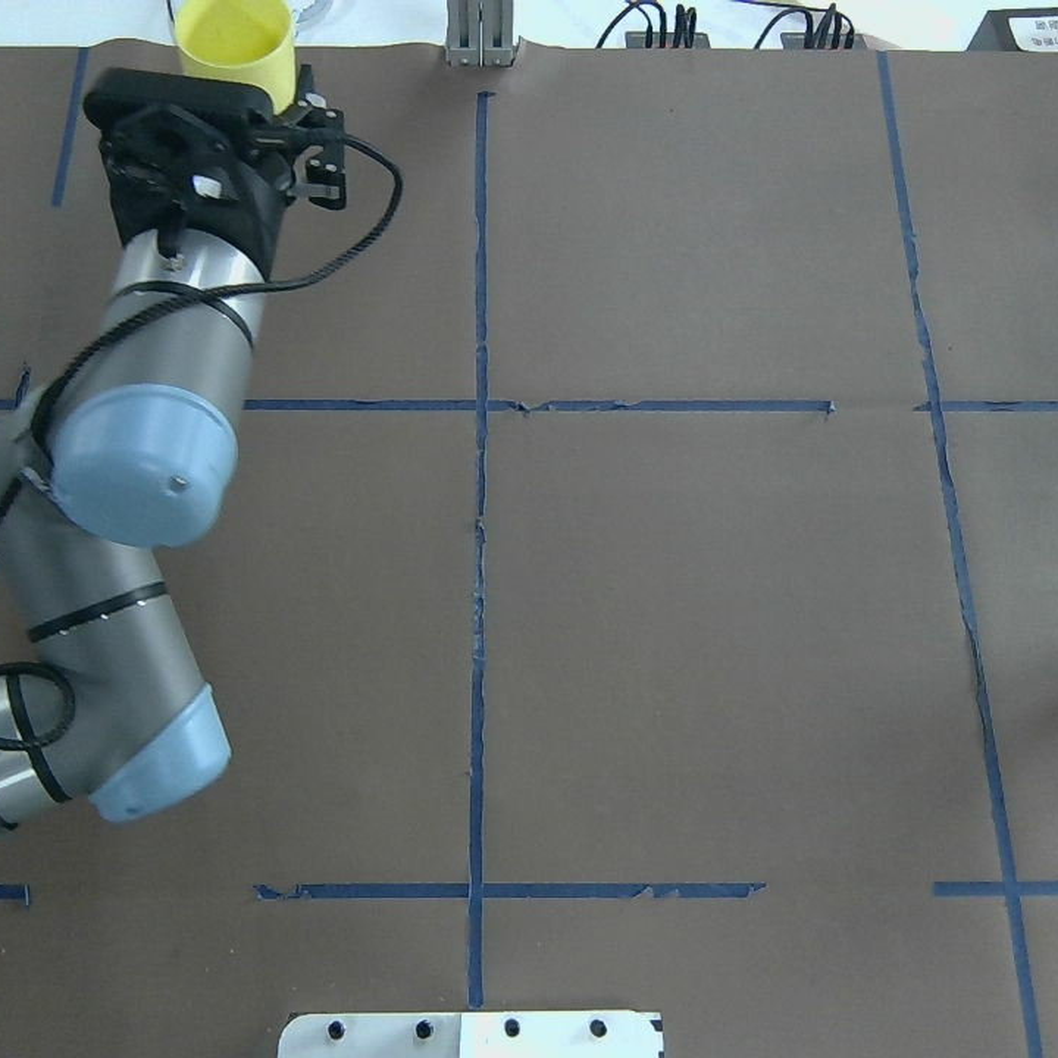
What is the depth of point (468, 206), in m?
0.973
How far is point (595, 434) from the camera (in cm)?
88.8
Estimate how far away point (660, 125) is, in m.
1.010
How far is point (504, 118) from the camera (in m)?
1.011
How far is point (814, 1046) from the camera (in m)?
0.719
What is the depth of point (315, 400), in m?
0.899
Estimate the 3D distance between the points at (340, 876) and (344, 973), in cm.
6.6
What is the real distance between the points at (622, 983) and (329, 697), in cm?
30.2
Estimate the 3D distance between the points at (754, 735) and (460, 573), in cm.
26.4
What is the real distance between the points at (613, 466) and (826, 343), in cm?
23.3
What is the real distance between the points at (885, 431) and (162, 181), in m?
0.638
